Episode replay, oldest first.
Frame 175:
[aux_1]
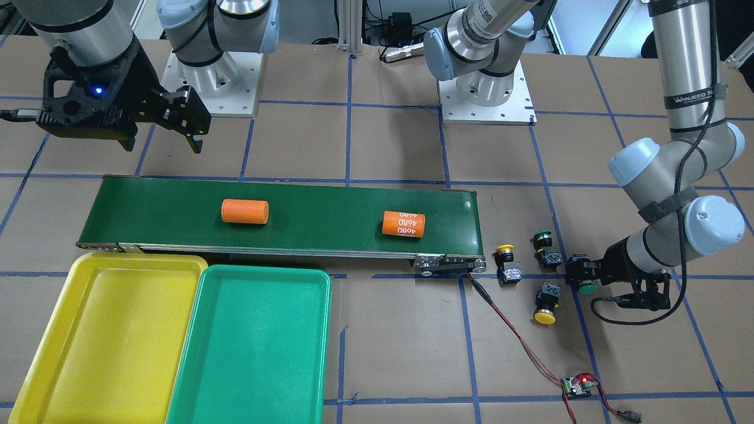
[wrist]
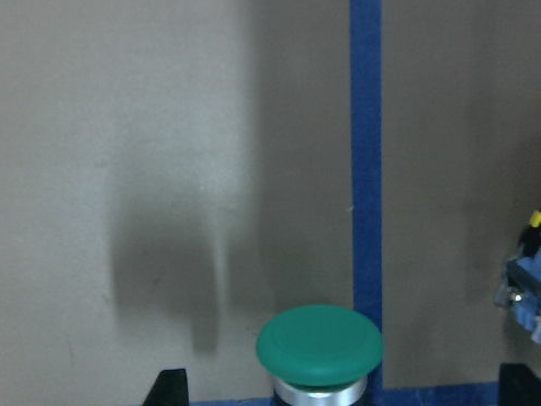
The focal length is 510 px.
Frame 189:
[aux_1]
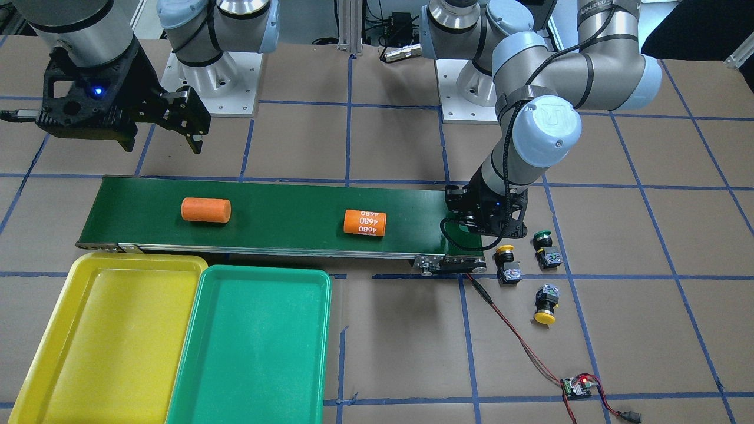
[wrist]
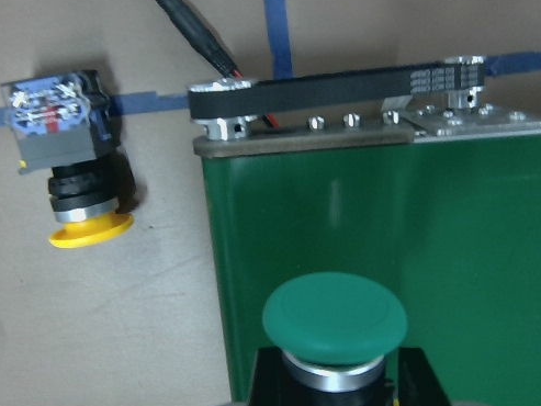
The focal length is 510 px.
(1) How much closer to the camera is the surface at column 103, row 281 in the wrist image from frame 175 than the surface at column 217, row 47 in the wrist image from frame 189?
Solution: 0.071 meters.
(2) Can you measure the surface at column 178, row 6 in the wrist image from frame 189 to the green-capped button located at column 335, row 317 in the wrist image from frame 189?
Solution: 0.166 meters.
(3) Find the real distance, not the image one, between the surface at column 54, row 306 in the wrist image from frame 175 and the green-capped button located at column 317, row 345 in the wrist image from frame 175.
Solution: 0.087 meters.
